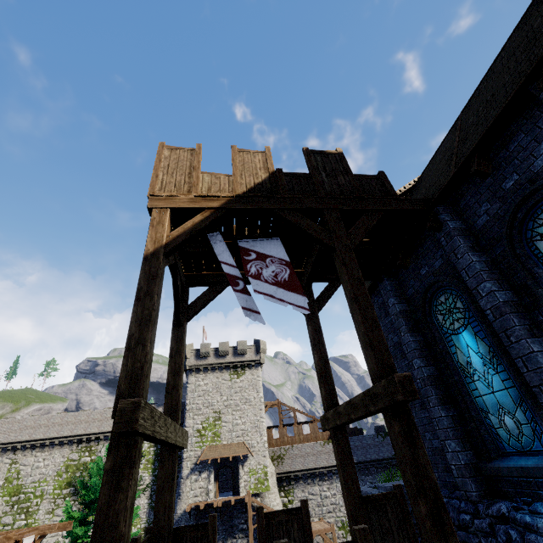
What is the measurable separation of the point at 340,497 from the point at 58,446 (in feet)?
111

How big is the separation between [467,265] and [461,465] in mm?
4550

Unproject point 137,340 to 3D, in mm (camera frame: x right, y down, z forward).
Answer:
(-2036, 1054, 4137)

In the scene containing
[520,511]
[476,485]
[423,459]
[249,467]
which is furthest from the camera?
[249,467]

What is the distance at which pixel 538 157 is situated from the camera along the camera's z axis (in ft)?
15.9

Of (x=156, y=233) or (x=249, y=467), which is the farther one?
(x=249, y=467)

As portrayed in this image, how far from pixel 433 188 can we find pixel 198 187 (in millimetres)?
6161

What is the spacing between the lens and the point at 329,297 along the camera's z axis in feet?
27.9

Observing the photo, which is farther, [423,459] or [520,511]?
[520,511]

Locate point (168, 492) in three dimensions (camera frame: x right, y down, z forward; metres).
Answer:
(-2.03, 4.36, 5.36)

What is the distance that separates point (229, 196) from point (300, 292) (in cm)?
273

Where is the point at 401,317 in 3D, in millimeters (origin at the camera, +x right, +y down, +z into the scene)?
(3946, 1401, 8227)

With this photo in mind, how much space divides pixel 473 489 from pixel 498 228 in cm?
565

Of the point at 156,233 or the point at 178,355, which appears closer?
the point at 156,233

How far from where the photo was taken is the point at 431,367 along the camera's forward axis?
7.41m

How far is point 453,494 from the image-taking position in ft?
22.0

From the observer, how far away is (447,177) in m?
6.43

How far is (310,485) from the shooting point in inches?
1257

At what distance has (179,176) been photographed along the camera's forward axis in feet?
21.5

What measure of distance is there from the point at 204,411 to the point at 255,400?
653 cm

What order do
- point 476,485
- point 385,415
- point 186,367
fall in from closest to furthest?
point 385,415 → point 476,485 → point 186,367

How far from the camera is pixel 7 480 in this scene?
30344 mm

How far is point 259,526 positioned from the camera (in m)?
5.39
